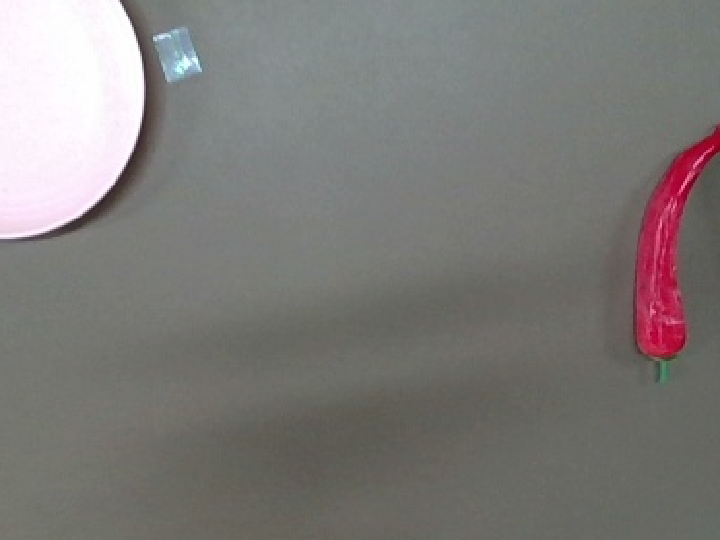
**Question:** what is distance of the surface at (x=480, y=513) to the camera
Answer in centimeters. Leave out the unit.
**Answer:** 54.9

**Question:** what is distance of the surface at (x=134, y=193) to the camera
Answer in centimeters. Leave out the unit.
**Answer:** 50.7

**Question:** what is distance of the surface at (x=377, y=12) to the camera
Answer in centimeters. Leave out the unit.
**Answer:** 49.3

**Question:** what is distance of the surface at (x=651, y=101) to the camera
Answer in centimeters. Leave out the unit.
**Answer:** 50.5

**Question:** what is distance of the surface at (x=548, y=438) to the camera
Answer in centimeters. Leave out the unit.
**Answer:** 54.1

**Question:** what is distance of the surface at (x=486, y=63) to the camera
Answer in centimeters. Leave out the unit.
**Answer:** 49.9

